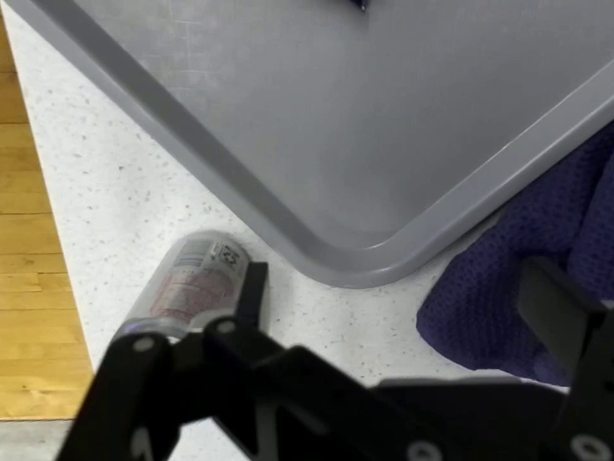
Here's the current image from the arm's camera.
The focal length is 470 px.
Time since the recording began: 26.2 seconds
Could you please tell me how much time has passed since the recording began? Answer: 26.2 seconds have passed since the recording began.
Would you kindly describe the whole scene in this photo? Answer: A grey tray rests on a speckled white surface, with a dark purple cloth on the right and a cylindrical container with a printed label on the left. Part of a black gripper is visible along the bottom, and a wooden floor shows at the left edge. A small part of a dark object can be seen in the tray at the top.
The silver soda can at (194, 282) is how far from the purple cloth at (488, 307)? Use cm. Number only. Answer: 17.8
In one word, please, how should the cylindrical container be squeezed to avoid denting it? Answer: Gently
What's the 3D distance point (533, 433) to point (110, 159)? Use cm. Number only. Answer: 25.4
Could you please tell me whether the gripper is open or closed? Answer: The gripper is open.
